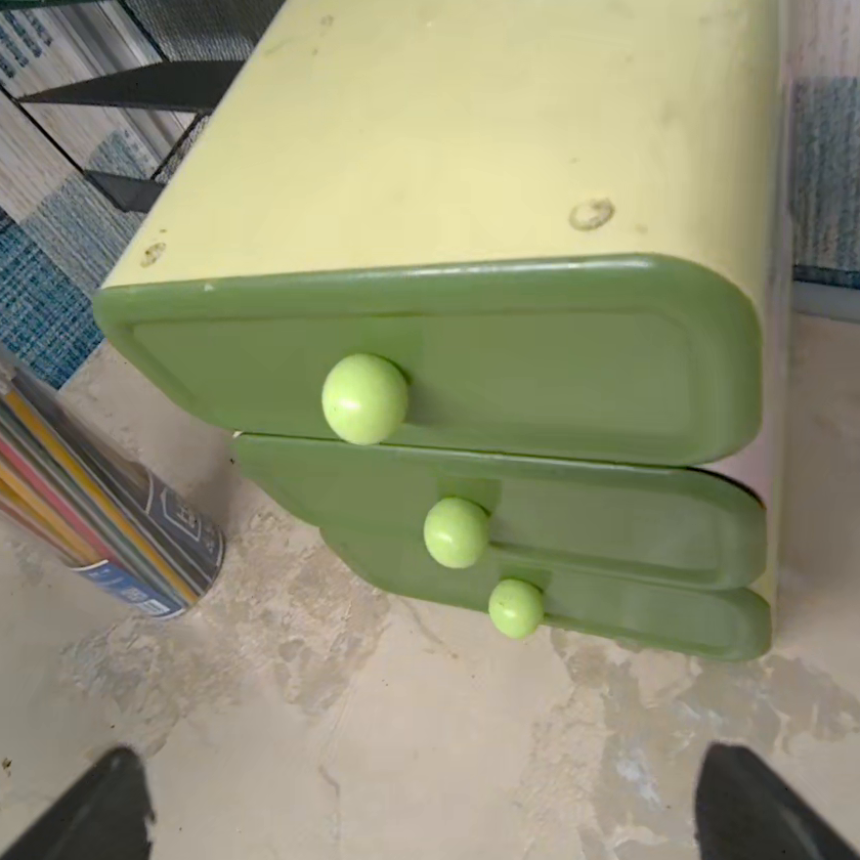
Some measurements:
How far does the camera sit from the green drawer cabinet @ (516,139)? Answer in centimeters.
Estimated at 17.1 centimeters.
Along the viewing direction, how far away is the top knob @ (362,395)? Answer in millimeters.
The depth is 182 millimeters.
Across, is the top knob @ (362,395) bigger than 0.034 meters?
Nope.
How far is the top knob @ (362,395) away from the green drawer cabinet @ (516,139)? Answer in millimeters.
~72 millimeters
